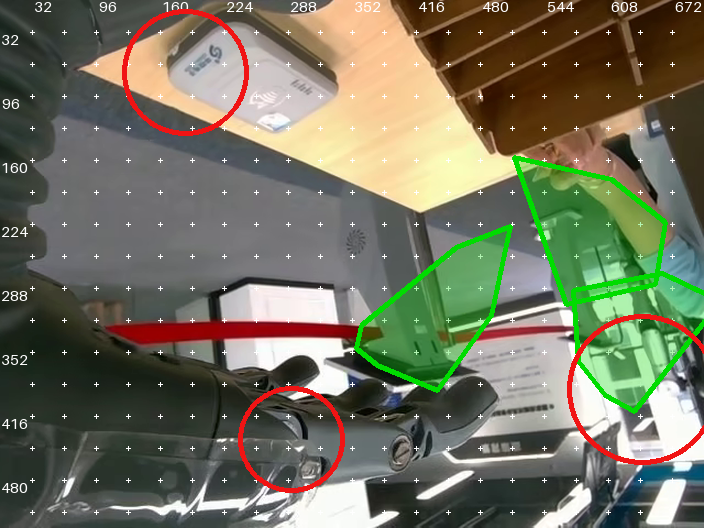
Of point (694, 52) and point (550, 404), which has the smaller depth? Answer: point (694, 52)
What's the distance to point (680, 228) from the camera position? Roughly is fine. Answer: around 0.8m
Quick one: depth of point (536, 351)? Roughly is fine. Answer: around 7.7m
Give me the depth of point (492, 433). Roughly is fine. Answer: around 8.0m
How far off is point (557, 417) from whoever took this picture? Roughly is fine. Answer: around 7.4m
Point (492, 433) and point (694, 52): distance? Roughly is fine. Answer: around 8.6m
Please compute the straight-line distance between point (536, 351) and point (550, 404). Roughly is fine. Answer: around 0.9m
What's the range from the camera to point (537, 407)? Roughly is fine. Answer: around 7.6m
